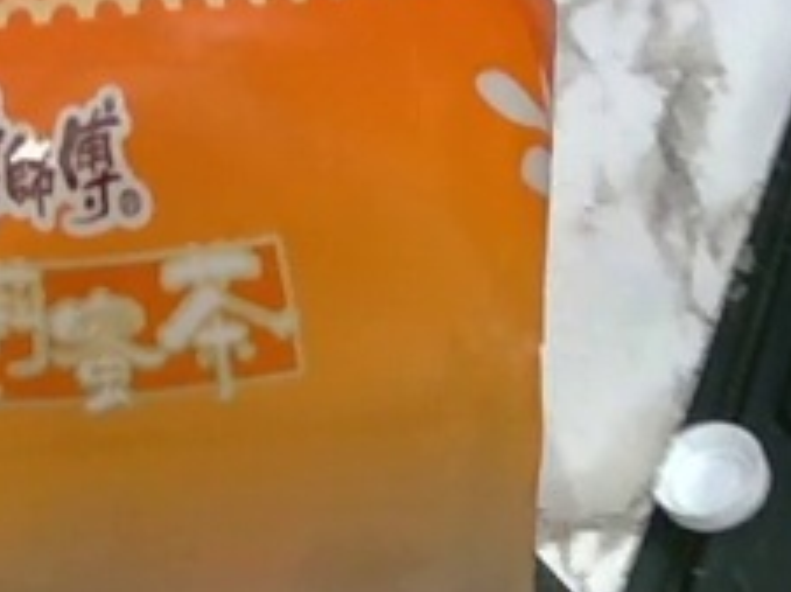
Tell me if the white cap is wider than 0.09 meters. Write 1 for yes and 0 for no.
0
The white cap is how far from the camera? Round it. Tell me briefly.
From where the picture was taken, the white cap is about 0.49 meters away.
